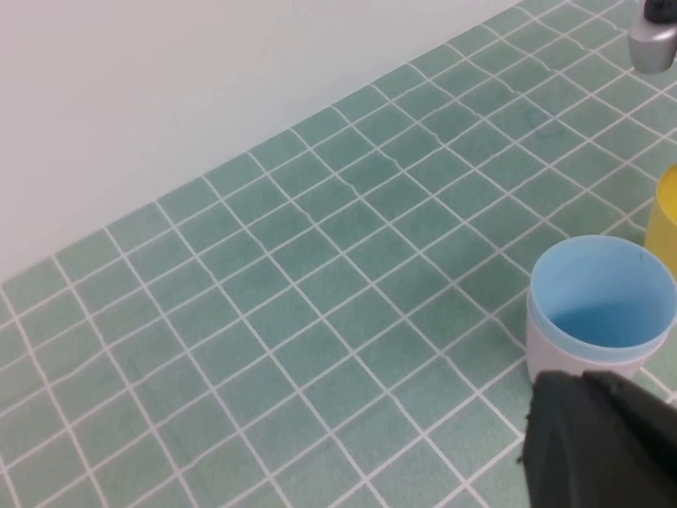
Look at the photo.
farther from lens, pixel [165, 396] or pixel [391, 116]	pixel [391, 116]
farther from lens, pixel [215, 340] or pixel [485, 109]	pixel [485, 109]
pixel [50, 282] camera distance	527 millimeters
pixel [209, 169] depth	569 millimeters
